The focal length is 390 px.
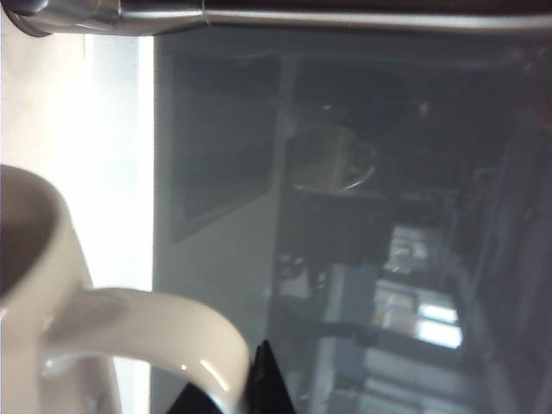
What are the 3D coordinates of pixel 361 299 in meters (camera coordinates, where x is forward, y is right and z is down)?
(0.334, 0.069, 0.080)

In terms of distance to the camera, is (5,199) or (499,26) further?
(499,26)

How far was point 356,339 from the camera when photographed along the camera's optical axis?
34.3 cm

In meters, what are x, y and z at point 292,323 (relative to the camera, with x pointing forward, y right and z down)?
(0.357, 0.011, 0.107)

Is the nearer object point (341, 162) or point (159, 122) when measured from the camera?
point (341, 162)

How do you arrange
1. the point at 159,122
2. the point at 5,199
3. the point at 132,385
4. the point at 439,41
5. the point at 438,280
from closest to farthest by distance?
the point at 5,199
the point at 439,41
the point at 438,280
the point at 159,122
the point at 132,385

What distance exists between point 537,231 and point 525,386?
0.428ft

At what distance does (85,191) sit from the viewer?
0.36 meters

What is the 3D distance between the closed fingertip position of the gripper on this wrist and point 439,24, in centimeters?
19.7

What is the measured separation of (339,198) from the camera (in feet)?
1.05

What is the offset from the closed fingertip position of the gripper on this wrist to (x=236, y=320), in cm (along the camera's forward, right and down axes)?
(27.6, -3.3, 7.1)

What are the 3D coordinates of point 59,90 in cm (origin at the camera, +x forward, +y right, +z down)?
(31.5, -17.7, -9.2)

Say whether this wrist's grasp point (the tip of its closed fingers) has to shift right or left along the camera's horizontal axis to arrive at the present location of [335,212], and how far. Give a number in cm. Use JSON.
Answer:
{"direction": "right", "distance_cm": 5.4}

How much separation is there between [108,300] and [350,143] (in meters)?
0.25

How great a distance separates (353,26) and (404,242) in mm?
169

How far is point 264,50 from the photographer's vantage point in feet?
1.02

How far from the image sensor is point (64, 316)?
0.07m

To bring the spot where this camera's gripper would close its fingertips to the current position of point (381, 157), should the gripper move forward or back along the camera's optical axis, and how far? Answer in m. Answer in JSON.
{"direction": "forward", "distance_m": 0.207}

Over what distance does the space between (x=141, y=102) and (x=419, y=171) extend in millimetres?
236

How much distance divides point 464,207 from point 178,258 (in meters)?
0.25

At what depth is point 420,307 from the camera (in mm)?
321

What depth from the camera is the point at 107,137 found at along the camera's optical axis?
0.35 meters

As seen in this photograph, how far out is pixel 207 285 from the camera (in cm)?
37.2

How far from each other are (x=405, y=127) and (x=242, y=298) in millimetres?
207

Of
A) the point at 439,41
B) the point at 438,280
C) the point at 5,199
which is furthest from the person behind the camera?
the point at 438,280

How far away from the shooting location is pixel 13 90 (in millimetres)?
277

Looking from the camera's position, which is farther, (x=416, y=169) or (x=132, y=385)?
(x=132, y=385)
